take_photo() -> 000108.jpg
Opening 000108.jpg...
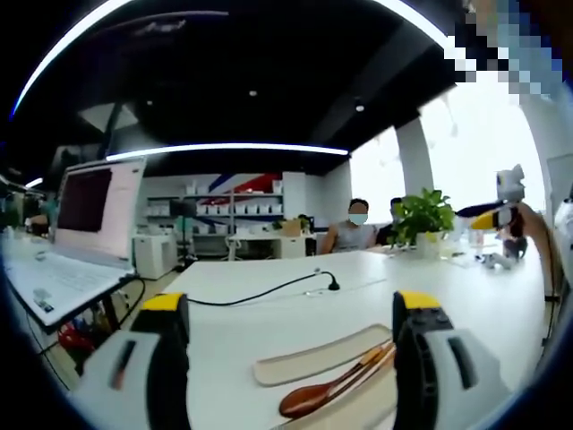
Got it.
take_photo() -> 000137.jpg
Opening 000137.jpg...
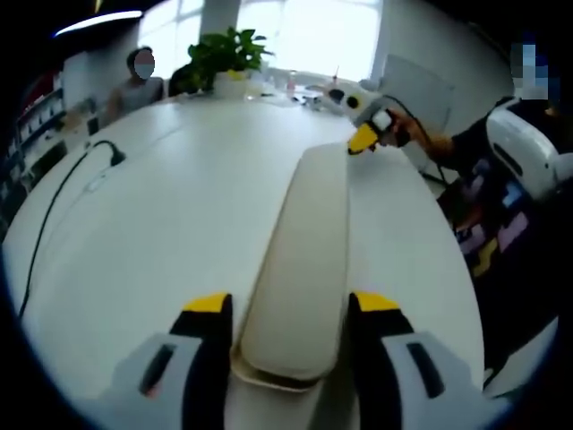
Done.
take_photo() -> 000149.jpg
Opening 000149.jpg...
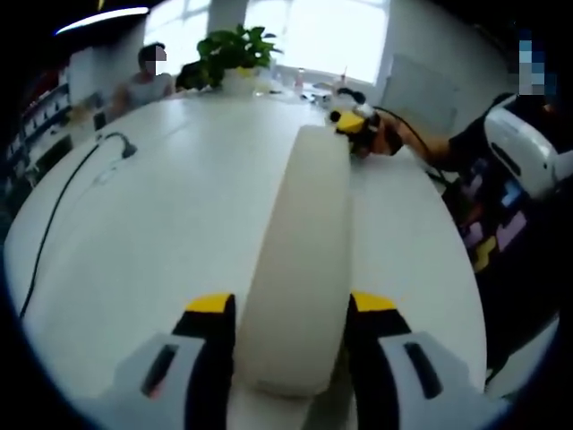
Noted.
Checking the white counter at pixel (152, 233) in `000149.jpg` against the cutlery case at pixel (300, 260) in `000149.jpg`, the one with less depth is the cutlery case.
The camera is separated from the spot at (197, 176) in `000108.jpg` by 15.6 ft.
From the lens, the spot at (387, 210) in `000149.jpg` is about 0.7 ft away.
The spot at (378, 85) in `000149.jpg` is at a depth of 5.5 ft.
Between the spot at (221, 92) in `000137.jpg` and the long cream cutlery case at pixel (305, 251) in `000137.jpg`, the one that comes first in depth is the long cream cutlery case at pixel (305, 251) in `000137.jpg`.
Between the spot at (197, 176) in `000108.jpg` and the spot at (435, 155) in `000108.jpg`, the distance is 18.0 ft.
